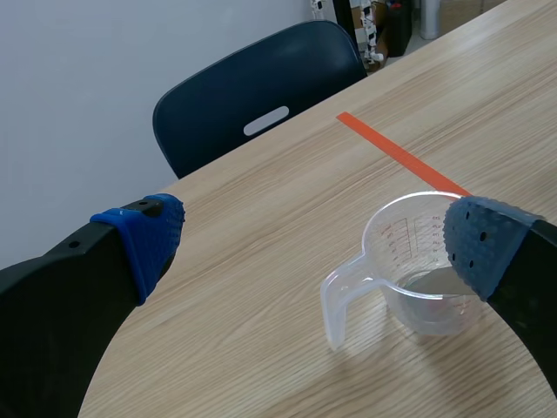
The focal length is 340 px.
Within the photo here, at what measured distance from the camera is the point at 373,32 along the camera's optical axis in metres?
1.972

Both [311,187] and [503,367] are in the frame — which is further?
[311,187]

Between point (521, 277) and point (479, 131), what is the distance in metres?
0.403

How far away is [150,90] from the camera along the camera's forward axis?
1.035m

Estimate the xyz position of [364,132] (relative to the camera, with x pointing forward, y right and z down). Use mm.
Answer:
(495, 120, -119)

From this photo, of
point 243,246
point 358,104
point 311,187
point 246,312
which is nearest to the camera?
point 246,312

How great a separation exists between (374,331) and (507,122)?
31.6 centimetres

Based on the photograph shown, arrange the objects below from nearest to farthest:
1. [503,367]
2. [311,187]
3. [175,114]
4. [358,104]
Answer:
1. [503,367]
2. [311,187]
3. [358,104]
4. [175,114]

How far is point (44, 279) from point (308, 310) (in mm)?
287

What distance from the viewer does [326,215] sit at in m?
0.408

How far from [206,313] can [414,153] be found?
0.315 metres

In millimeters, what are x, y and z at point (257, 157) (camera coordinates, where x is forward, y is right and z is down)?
(542, -38, -92)

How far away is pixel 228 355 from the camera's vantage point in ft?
1.060

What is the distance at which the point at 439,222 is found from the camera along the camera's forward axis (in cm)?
27.8

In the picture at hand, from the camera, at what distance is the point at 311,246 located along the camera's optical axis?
0.383m

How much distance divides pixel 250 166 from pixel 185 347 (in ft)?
0.930

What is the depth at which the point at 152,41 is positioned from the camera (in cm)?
103.0

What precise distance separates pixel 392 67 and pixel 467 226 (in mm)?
582

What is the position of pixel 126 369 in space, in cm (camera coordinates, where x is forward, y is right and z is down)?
(34.8, -15.9, 15.9)

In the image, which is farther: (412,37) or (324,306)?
(412,37)

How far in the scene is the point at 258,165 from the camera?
0.526 metres

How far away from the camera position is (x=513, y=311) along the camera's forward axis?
0.286 ft

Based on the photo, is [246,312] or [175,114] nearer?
[246,312]
